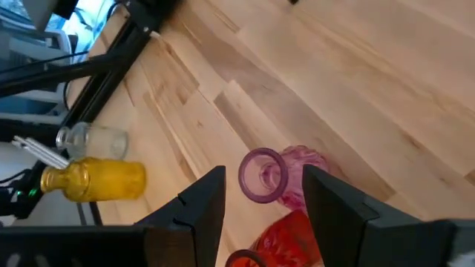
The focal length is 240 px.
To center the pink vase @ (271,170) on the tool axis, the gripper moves 10 mm right and 27 mm down.
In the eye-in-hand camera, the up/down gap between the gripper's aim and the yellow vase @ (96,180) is 123 mm down.
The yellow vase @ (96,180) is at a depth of 335 mm.
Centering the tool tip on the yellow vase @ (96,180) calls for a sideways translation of 215 mm left.
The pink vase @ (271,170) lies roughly 60 mm from the fingertips.
